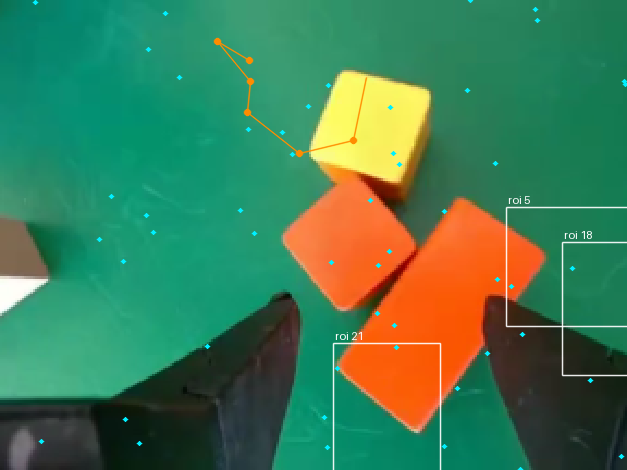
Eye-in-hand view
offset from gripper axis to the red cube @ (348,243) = 0.5 inches left / 0.5 inches up.
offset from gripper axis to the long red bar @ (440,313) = 0.5 inches right / 0.1 inches down.
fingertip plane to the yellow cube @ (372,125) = 1.0 inches.
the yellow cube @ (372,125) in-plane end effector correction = 0.2 inches left / 1.8 inches up.
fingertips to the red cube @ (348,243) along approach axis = 0.6 inches.
